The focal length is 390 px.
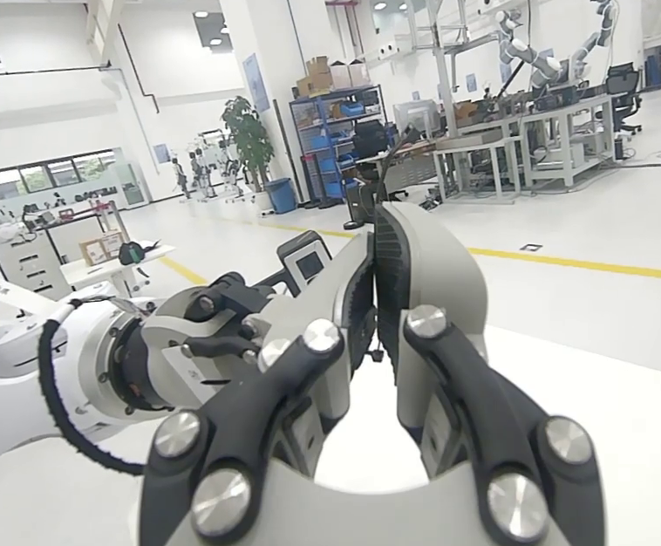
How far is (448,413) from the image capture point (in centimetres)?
8.0

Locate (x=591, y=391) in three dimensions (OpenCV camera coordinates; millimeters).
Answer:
(355, 158, 508)

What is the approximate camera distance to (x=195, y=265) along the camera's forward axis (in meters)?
4.309

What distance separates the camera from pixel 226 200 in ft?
23.230

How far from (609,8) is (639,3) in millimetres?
2349

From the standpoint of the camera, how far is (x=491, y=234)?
3076 millimetres

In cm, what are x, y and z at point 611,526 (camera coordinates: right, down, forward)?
(26.6, 23.6, 36.7)

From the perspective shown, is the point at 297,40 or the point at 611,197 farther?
the point at 297,40

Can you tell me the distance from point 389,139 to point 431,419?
4.841 meters

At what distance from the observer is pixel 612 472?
1.342 ft

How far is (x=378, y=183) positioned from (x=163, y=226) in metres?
3.831

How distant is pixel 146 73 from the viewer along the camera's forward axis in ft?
22.804

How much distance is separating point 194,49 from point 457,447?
8.490 m

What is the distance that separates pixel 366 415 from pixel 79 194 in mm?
7956

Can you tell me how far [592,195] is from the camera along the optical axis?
317.8 cm

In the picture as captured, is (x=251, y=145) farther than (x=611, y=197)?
Yes

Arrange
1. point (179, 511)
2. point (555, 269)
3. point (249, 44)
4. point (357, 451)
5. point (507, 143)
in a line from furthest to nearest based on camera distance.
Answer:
point (249, 44), point (507, 143), point (555, 269), point (357, 451), point (179, 511)

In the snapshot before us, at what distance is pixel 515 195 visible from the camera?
3.798m

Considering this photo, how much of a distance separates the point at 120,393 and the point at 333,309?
0.787ft

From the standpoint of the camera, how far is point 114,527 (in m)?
1.480

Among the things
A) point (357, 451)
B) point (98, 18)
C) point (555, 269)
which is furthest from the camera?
point (98, 18)

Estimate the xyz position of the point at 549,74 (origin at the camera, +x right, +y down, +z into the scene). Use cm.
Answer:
(212.6, -191.5, 332.7)

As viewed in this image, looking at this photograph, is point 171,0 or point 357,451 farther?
point 171,0
